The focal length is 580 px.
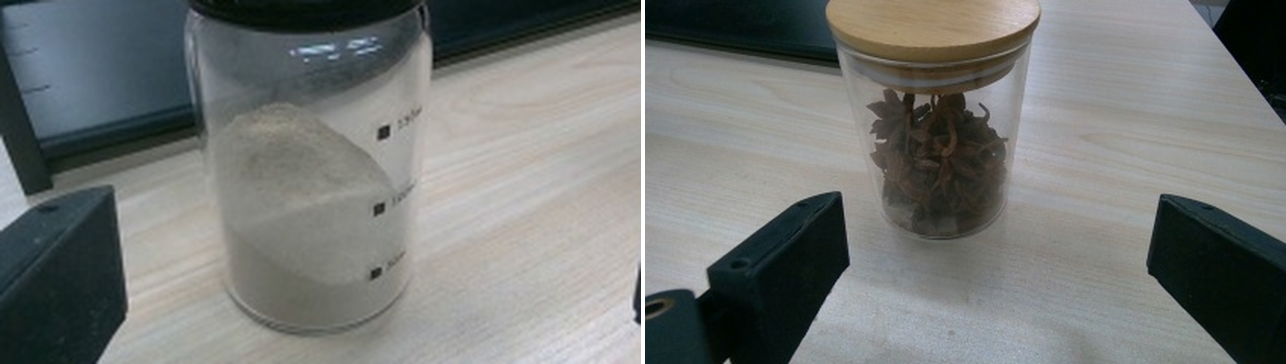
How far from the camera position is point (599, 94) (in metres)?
0.271

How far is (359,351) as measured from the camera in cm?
15.7

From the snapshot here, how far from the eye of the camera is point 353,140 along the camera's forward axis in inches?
4.99

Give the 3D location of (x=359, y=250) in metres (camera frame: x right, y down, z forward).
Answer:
(0.010, 0.017, 0.146)

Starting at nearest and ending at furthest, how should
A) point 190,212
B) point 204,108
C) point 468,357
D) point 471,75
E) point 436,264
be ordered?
1. point 204,108
2. point 468,357
3. point 436,264
4. point 190,212
5. point 471,75

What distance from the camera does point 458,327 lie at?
0.163m

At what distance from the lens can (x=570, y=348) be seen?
156mm

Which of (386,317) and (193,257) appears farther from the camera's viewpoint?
(193,257)

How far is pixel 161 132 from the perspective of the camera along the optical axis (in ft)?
0.780

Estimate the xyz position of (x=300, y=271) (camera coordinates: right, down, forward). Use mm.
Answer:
(-5, 23, 148)

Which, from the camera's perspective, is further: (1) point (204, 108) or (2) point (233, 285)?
(2) point (233, 285)

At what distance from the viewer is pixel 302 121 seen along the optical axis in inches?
4.82

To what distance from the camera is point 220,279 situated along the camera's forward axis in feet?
0.590

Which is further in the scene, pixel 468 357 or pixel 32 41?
pixel 32 41

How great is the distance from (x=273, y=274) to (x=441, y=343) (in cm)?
5.0

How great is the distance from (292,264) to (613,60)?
0.240 m

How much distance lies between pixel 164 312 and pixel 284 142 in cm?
7.4

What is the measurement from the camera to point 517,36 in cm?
31.5

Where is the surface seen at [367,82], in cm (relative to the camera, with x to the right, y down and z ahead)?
(1.0, -2.1, 12.0)

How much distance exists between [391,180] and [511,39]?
211mm

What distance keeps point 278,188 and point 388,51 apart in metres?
0.039

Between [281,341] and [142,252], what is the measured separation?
5.9 cm

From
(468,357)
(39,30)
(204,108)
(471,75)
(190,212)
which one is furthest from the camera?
(39,30)
